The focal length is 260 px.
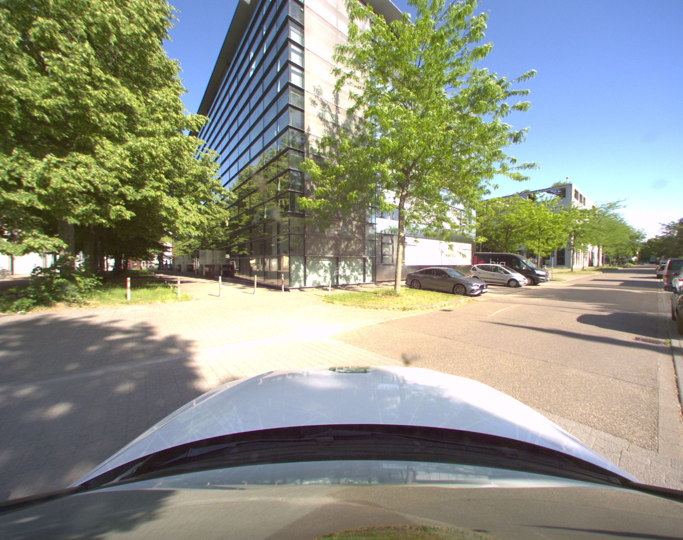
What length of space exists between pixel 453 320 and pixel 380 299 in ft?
12.2

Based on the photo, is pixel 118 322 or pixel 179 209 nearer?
pixel 118 322

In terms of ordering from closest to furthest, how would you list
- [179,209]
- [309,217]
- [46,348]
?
1. [46,348]
2. [179,209]
3. [309,217]

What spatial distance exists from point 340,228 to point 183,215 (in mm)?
7733

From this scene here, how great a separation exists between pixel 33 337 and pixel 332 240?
1131 centimetres

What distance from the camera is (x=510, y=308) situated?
31.6 feet

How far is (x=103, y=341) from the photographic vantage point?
206 inches

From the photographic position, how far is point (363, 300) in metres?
10.5

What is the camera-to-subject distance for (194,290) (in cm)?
1410

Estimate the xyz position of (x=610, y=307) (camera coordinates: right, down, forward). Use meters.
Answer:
(10.10, 1.48, 9.78)

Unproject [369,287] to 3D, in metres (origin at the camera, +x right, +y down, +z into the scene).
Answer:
(1.44, 1.13, 15.64)

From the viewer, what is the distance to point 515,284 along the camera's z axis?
1788 cm

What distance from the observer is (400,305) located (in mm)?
9575

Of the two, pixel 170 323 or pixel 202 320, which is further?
pixel 202 320

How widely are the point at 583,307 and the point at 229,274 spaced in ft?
83.3

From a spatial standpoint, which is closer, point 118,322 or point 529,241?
point 118,322

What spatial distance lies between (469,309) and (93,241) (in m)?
17.7

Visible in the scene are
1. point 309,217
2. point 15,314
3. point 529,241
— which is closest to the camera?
point 15,314

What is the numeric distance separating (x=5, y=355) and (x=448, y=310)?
10945 mm

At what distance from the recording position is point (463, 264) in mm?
25842

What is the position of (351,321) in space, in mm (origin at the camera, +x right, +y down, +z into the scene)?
(148, 1525, 7461)

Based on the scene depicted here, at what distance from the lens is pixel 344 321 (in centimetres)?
752

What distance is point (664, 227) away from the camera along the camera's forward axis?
202 ft
